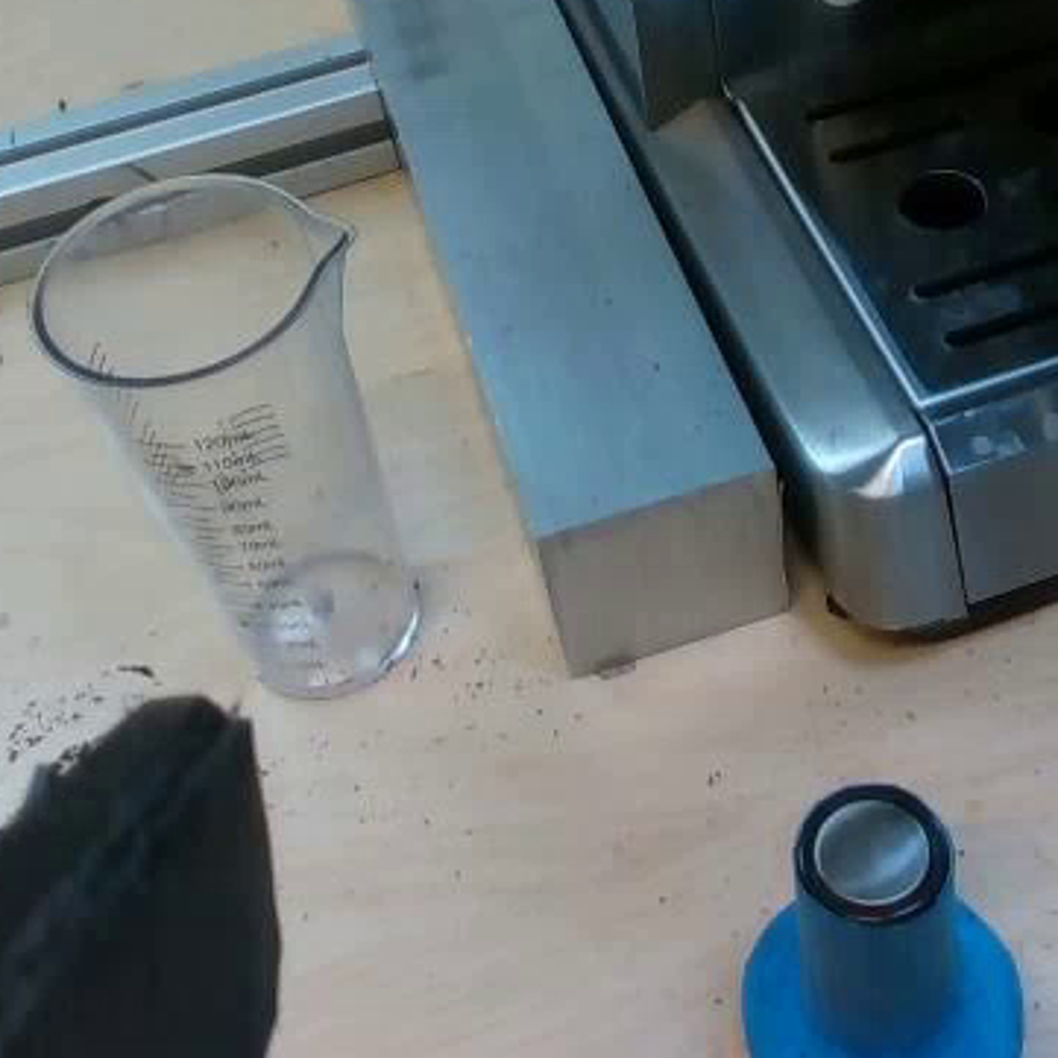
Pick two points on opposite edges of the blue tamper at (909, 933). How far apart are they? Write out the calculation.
Actual span ~ 4.1 cm
Edge pixels: (763, 933), (992, 933)
Apparent span = 992 - 763 = 229 px
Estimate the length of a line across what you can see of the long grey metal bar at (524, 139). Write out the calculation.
Actual span ~ 4.9 cm
Edge pixels: (413, 177), (605, 113)
Apparent span = sqrt((605 - 413)**2 + (177 - 113)**2) = 202 px
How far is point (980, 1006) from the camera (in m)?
0.305
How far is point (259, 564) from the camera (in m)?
0.346
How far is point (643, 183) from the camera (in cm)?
42.8
